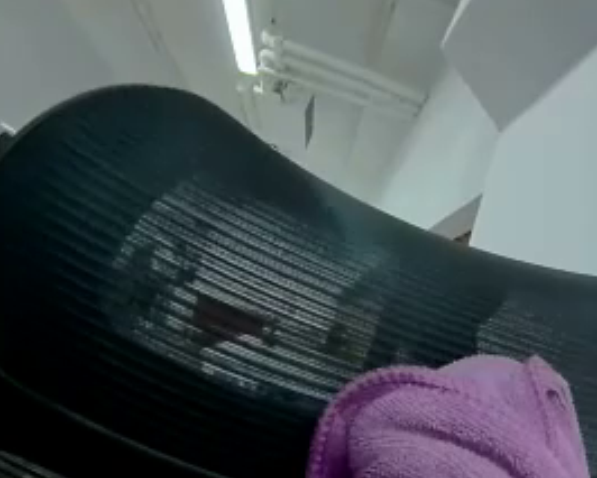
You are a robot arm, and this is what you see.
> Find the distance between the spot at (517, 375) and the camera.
about 8.5 cm
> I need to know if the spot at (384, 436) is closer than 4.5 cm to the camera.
no
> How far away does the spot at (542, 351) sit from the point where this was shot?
about 10.1 cm
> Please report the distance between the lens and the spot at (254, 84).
about 321.0 cm
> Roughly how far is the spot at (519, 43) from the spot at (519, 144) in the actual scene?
about 16.2 cm
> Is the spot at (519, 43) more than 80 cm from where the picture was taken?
no
